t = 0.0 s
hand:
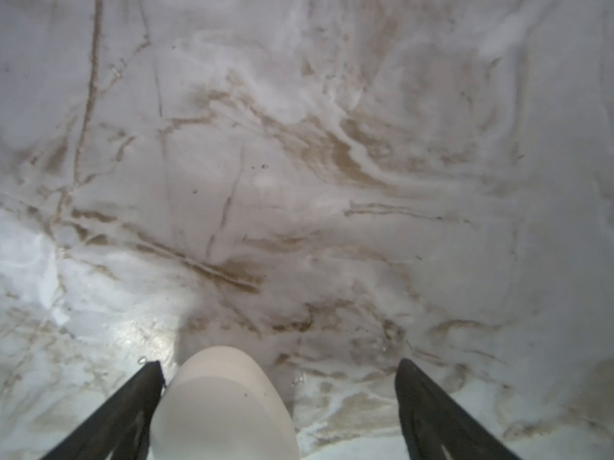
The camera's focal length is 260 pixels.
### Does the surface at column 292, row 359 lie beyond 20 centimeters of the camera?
no

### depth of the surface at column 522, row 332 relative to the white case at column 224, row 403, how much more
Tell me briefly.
About 4.7 centimeters.

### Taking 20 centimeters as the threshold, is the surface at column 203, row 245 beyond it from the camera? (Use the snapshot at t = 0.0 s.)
no

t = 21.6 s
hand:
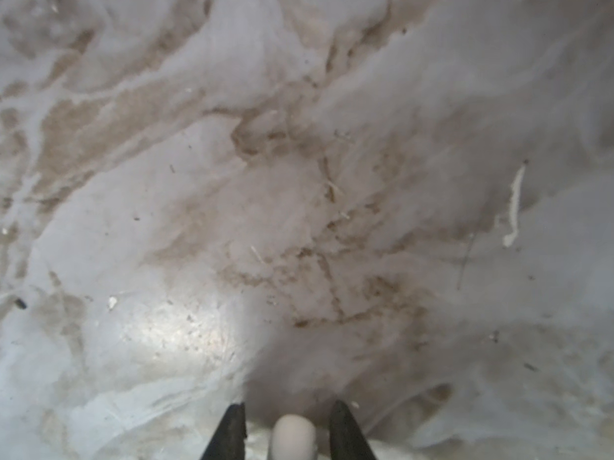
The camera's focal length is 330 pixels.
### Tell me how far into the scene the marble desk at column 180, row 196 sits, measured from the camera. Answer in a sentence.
The marble desk at column 180, row 196 sits about 8.7 centimeters away.

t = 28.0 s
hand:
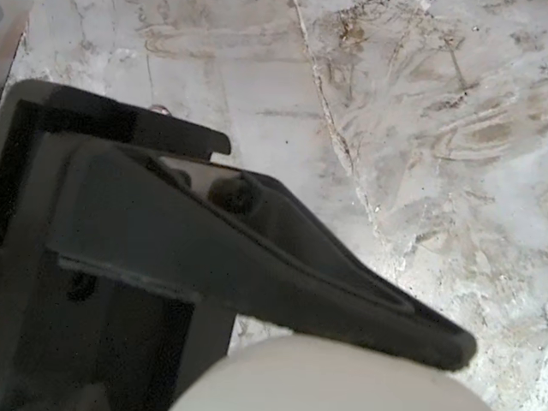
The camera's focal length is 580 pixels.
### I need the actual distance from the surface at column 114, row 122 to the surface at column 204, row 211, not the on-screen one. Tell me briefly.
Estimated: 4.0 centimeters.

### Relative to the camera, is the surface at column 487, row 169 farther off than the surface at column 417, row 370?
yes

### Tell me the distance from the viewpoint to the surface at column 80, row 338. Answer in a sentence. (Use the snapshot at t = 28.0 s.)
The camera is 12.9 centimeters from the surface at column 80, row 338.

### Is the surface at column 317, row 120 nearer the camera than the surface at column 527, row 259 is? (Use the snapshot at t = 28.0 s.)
no

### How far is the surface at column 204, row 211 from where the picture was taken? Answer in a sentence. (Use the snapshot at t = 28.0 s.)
It's 11.2 centimeters away.

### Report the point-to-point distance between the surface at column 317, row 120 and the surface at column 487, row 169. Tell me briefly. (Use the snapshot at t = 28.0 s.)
Around 12.4 centimeters, point to point.

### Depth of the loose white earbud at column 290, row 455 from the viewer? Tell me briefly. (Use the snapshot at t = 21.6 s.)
Estimated at 8.8 centimeters.

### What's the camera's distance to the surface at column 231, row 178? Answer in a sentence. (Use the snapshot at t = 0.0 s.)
That's 10.0 centimeters.

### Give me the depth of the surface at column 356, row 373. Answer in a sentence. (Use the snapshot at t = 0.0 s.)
I'd say 11.5 centimeters.

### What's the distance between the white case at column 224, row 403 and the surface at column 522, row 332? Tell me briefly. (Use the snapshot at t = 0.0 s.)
Close to 13.0 centimeters.

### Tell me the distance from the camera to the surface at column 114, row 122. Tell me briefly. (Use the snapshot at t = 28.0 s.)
Maybe 13.8 centimeters.

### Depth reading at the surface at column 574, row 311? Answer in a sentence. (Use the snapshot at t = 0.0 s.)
The depth is 12.9 centimeters.

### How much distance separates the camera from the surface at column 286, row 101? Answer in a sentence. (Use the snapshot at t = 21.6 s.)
It's about 8.1 centimeters away.

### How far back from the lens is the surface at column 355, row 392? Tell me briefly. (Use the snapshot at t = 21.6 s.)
About 9.6 centimeters from the camera.

